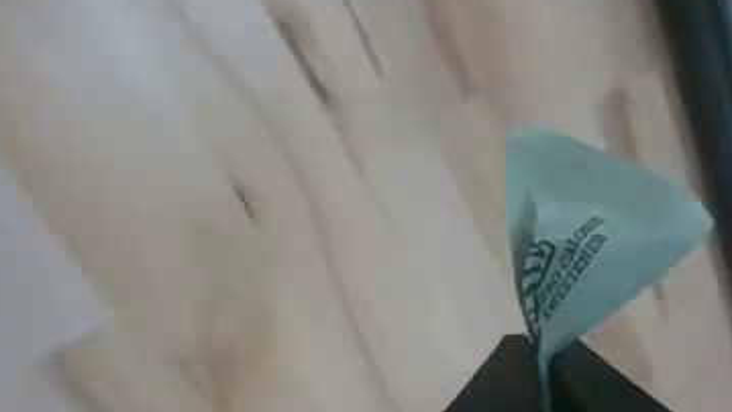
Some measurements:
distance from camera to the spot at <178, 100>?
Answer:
0.186 m.
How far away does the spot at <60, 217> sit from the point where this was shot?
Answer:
0.177 m.
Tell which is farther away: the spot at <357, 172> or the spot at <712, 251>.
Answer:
The spot at <712, 251>.
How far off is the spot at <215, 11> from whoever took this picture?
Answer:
0.188 m.
